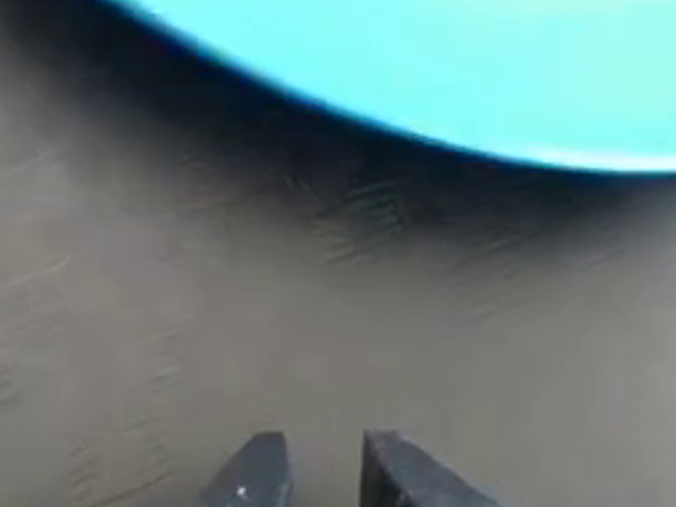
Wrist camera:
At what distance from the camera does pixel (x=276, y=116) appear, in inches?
6
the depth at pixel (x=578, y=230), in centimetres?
16
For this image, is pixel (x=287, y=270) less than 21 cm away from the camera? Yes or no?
Yes
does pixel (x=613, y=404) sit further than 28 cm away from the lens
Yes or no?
No
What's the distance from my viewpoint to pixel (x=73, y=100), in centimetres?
14
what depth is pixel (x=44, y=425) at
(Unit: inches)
5
